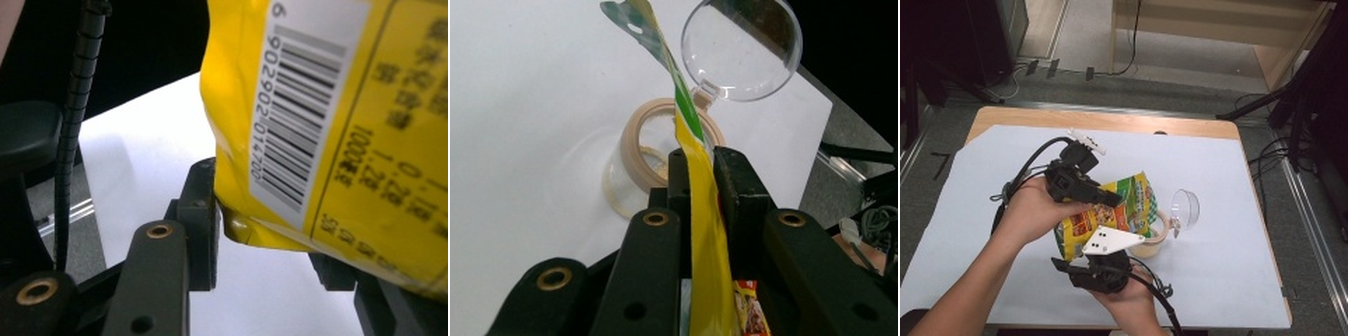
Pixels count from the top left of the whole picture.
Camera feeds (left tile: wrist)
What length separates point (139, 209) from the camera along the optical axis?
0.269 m

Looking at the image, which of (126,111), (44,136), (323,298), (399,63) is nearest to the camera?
(399,63)

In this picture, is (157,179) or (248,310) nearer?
(248,310)

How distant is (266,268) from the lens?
0.203 metres

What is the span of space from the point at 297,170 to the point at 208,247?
0.038m

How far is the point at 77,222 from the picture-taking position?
3.913ft

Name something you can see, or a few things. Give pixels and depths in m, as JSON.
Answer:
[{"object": "barcode label", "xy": [302, 105], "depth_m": 0.051}]

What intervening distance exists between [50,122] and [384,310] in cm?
27.4

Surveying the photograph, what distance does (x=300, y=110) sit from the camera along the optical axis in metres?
0.051

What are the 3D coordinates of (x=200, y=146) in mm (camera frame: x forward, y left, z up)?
(308, 23, 22)

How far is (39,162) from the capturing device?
0.240 metres

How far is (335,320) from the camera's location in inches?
6.74

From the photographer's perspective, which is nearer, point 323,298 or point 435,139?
point 435,139

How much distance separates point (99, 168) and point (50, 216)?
101.8 centimetres

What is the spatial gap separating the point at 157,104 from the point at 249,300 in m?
0.268

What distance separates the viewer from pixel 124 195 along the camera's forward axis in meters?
0.285

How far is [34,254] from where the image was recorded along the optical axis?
334mm

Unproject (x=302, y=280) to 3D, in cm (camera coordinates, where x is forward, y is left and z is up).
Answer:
(19.1, -5.1, -7.2)
